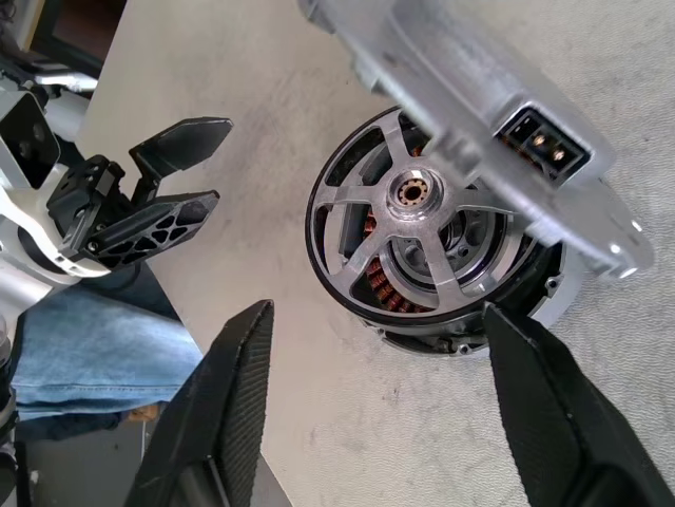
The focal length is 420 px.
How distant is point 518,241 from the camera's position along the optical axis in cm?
13.5

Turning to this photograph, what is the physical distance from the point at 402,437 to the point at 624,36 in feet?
0.626

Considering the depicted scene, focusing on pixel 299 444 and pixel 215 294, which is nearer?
pixel 299 444

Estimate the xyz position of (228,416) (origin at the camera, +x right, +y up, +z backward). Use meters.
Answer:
(-0.017, -0.027, -0.068)

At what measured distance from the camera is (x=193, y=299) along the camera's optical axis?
320 millimetres

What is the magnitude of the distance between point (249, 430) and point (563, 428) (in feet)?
0.177

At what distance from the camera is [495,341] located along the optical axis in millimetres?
97

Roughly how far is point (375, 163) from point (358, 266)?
0.136ft

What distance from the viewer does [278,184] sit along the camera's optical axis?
0.923 feet

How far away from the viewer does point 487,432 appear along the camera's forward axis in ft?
0.560

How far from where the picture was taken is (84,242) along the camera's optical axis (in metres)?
0.222

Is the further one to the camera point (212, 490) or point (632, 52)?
point (632, 52)

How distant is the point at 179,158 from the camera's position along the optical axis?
29.7 cm

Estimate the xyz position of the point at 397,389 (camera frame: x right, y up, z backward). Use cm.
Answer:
(3.1, -6.6, -19.9)

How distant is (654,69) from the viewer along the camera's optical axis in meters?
0.152

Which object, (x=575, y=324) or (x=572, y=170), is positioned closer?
(x=572, y=170)

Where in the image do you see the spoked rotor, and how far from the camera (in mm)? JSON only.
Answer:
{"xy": [415, 222], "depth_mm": 145}

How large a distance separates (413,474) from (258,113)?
10.27 inches
